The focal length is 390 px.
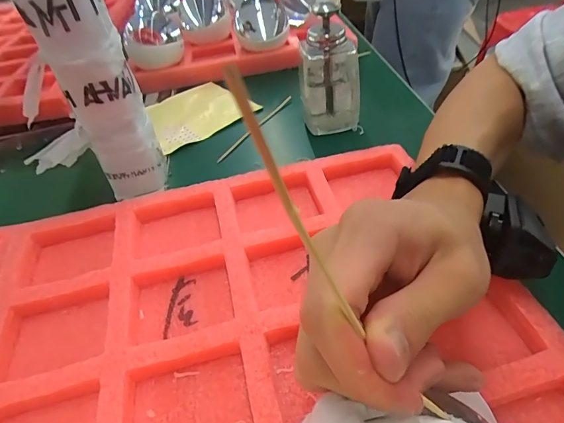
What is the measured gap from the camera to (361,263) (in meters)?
0.132

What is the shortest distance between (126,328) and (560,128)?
1.176ft

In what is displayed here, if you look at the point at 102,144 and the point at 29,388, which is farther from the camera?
the point at 102,144

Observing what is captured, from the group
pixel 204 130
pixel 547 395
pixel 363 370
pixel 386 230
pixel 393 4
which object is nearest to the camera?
pixel 363 370

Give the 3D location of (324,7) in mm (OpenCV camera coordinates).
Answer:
(41, -193, 374)

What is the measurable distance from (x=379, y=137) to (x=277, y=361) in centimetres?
53.9

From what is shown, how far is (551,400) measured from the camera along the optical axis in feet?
0.630

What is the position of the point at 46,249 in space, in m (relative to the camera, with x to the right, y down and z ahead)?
(-0.188, 0.031, 0.317)

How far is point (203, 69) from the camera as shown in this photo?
55.5 centimetres

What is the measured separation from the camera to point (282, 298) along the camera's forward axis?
25.8 centimetres

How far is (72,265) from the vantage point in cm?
31.0

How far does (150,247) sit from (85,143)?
118mm

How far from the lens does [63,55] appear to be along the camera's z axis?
11.34 inches

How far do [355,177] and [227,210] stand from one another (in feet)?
0.392

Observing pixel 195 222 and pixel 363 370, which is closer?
pixel 363 370

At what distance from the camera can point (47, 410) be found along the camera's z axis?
0.221 m

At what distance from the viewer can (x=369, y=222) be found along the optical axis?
14.3cm

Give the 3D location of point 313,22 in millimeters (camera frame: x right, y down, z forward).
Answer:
(50, -293, 612)

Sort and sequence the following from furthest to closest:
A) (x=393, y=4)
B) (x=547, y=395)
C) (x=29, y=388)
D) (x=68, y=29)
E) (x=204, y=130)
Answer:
(x=393, y=4) → (x=204, y=130) → (x=68, y=29) → (x=29, y=388) → (x=547, y=395)

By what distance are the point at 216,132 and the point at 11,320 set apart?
276 mm

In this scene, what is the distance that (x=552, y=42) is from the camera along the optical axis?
0.300m

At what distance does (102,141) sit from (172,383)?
0.718 feet

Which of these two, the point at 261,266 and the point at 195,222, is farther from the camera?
the point at 195,222
